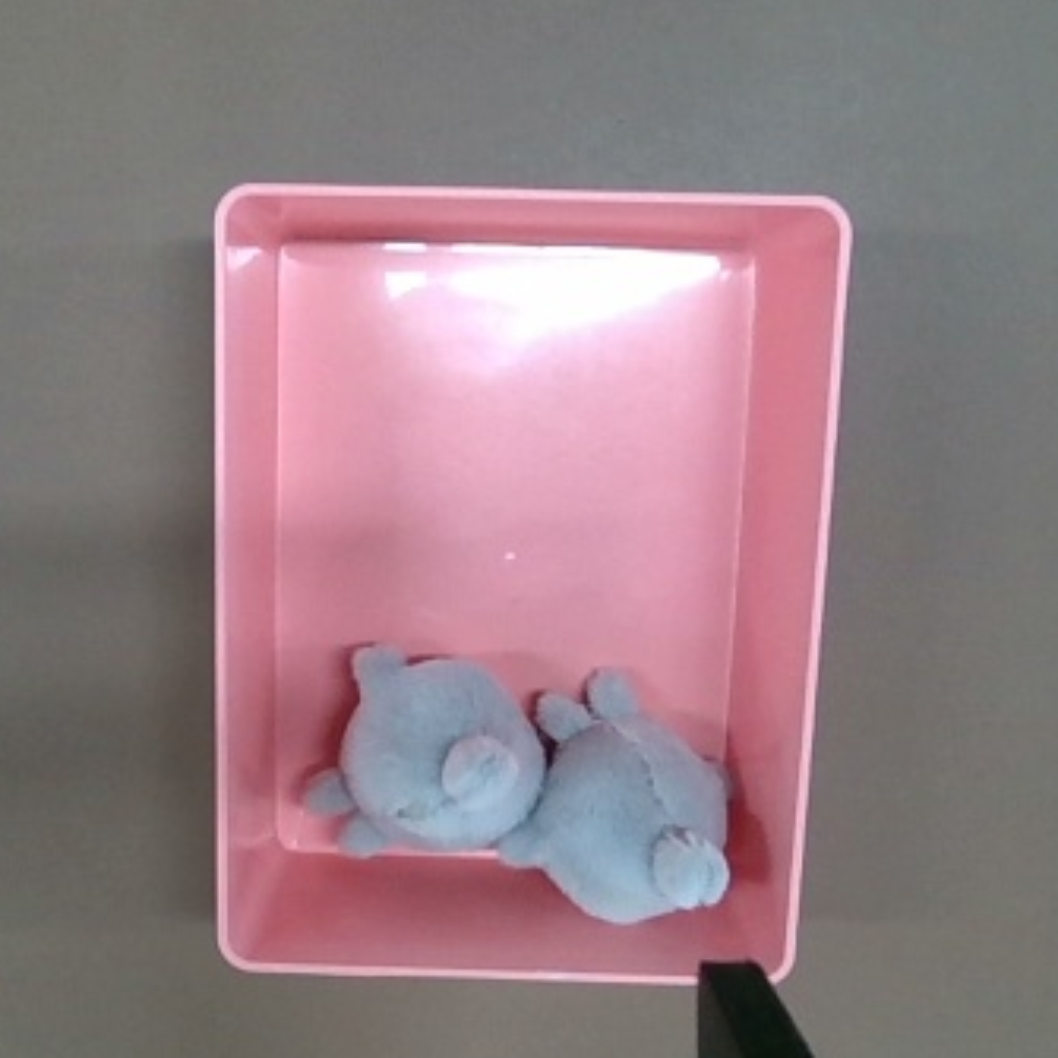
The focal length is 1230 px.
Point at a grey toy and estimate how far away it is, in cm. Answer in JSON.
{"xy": [623, 829], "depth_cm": 52.7}
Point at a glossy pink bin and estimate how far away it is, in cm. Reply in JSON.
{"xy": [525, 418], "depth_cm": 57.0}
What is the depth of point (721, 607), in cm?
58.3
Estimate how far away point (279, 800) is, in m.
0.607
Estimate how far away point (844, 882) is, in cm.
60.3
